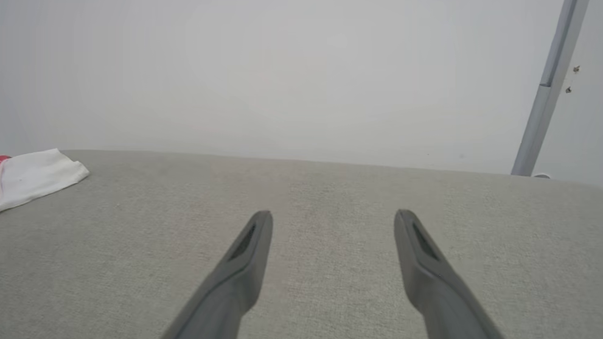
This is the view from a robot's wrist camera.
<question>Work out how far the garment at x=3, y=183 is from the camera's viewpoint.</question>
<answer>The garment at x=3, y=183 sits about 43.5 cm away.</answer>
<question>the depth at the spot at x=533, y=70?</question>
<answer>Its depth is about 49.1 cm.</answer>
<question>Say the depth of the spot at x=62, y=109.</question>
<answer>Somewhere near 74.3 cm.</answer>
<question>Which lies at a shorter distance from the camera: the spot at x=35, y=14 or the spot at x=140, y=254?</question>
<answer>The spot at x=140, y=254 sits closer.</answer>
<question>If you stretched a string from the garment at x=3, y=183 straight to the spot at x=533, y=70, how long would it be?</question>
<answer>Roughly 84.5 cm in a straight line.</answer>
